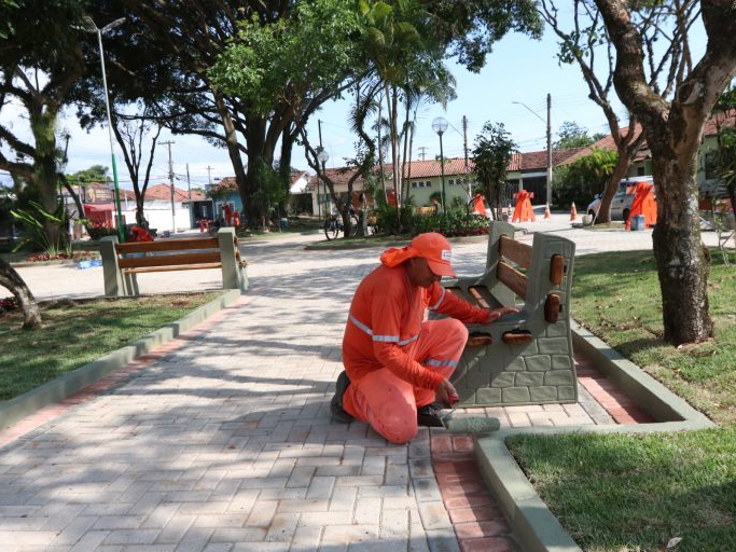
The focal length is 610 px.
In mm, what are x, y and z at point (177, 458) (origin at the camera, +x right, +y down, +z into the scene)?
(-1109, 1061, 3507)

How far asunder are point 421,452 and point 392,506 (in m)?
0.61

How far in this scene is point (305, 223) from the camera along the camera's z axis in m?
39.5

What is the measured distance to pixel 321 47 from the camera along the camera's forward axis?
48.8ft

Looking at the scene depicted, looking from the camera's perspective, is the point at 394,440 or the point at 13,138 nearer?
the point at 394,440

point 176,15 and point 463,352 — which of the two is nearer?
point 463,352

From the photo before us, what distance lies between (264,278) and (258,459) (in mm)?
8309

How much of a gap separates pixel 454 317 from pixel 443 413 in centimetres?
64

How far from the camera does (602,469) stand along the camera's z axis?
2.81m

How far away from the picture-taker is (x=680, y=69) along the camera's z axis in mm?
12899

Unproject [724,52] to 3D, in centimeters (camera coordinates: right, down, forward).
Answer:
(231, -145, 395)

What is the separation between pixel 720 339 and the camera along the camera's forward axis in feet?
14.9

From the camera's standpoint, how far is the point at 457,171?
5588cm

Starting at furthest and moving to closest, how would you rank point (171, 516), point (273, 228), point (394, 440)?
point (273, 228) > point (394, 440) > point (171, 516)

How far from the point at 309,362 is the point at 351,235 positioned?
1594 centimetres

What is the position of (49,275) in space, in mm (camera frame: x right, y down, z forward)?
(-7839, -13, 14792)

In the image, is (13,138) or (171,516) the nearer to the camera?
(171,516)

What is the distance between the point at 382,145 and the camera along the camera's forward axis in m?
20.4

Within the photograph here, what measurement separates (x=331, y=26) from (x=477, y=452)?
13584 mm

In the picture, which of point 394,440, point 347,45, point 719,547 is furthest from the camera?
point 347,45

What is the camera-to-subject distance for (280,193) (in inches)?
1128

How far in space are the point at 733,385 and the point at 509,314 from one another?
1.39 metres

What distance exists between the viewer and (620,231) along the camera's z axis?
16.9 m
